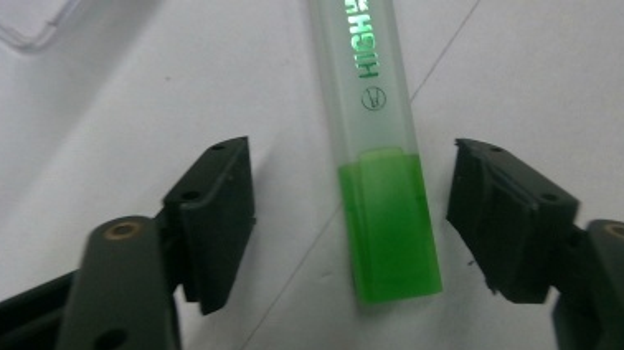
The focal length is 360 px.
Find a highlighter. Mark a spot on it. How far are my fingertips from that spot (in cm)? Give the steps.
Where the fingertips would meet: pixel (344, 182), depth ≈ 10.8 cm
Highlighter: pixel (380, 174), depth ≈ 9.8 cm
Forward = object depth - fingertip depth = 9.8 - 10.8 = -1.0 cm
Right of the fingertips ≈ 0.9 cm
Down from the fingertips ≈ -0.2 cm
Straight-line distance = sqrt(forward^2 + right^2 + down^2) = sqrt((-1.0)^2 + 0.9^2 + (-0.2)^2) = 1.4 cm
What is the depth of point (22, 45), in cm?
11.4
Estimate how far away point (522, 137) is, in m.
0.115
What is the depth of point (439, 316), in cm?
10.9
